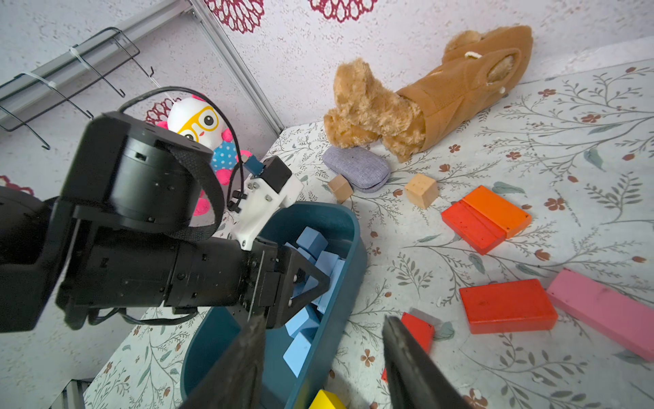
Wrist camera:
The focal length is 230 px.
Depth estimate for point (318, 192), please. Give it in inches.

Around 17.6in.

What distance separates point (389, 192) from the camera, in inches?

Around 14.2in.

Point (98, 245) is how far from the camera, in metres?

Around 0.131m.

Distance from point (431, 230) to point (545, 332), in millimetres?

Around 130mm.

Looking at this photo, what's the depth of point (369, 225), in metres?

Around 0.340m.

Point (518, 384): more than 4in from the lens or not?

Yes.

